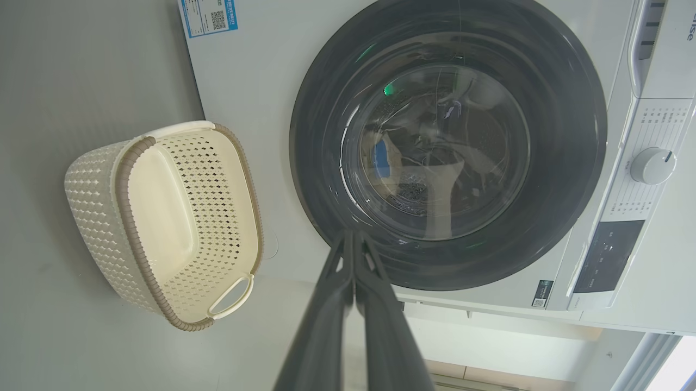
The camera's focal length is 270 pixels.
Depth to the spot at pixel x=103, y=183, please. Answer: It's 23.6 centimetres away.
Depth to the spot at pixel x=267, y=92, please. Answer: Close to 43.1 centimetres.
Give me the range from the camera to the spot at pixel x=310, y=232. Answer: Its depth is about 56.1 centimetres.
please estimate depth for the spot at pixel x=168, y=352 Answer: Maybe 49.2 centimetres.
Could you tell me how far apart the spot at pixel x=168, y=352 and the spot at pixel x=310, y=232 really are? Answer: ~35.5 centimetres
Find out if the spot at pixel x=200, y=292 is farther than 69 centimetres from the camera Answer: No
